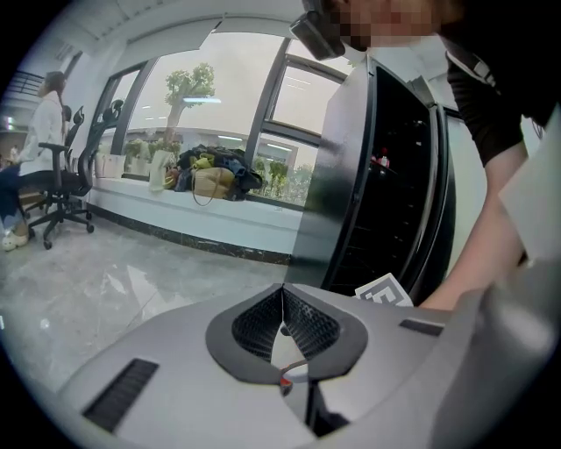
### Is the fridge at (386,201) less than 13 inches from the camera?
no

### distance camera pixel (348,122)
Its depth is about 15.5 inches.

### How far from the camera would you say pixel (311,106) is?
It's roughly 39.9 inches from the lens.

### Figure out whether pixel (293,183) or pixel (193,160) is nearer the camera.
It looks like pixel (193,160) is nearer.

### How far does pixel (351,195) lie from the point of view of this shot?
14.7 inches from the camera.

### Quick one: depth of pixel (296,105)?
Depth: 39.3 inches.

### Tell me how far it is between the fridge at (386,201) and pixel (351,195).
I'd say 10.5 inches.

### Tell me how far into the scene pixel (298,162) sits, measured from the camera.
Roughly 44.7 inches.

